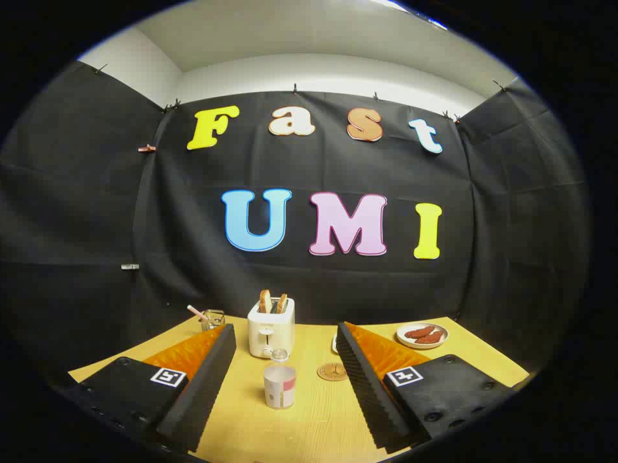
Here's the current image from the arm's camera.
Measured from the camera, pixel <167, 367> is 6.4 centimetres away.
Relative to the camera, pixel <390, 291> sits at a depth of 86.5 centimetres.
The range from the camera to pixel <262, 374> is 39.7 centimetres.
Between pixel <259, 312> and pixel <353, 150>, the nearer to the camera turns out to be pixel <259, 312>.
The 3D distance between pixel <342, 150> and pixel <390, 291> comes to 77.6 centimetres.
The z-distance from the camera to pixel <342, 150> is 93.1 centimetres.
